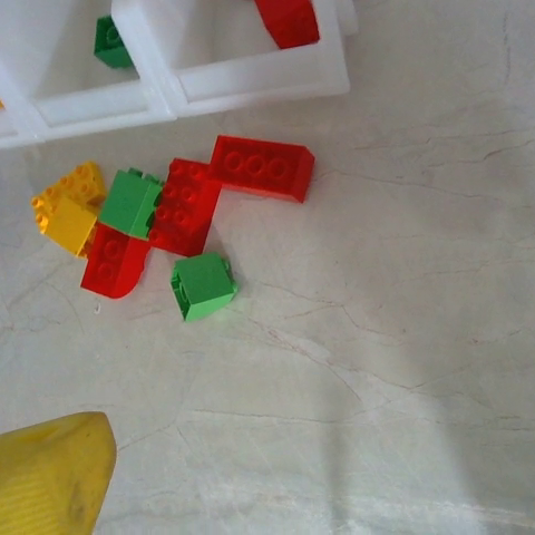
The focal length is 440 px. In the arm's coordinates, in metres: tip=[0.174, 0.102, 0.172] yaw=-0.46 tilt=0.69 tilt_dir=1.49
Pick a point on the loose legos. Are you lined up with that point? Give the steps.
Loose legos: at (188, 206)
Where the gripper would land if lowered straight down: (414, 379)
Offset right in the image ≈ -0.139 m
Offset up in the image ≈ 0.111 m
Image right, in the arm's axes = (cos(yaw), sin(yaw)) = (cos(-0.46), sin(-0.46)) = (0.896, -0.444)
Image up, in the arm's axes = (-sin(yaw), cos(yaw)) = (0.444, 0.896)
Move = offset right × image right + offset up × image up = -0.139 × (0.896, -0.444) + 0.111 × (0.444, 0.896) = (-0.075, 0.161) m
Target = tip + move = (0.174, 0.102) + (-0.075, 0.161) = (0.099, 0.263) m
Distance to move = √((-0.075)² + 0.161²) = 0.178 m
Lined up (within 0.02 m)? 0.178 ≥ 0.02, so no
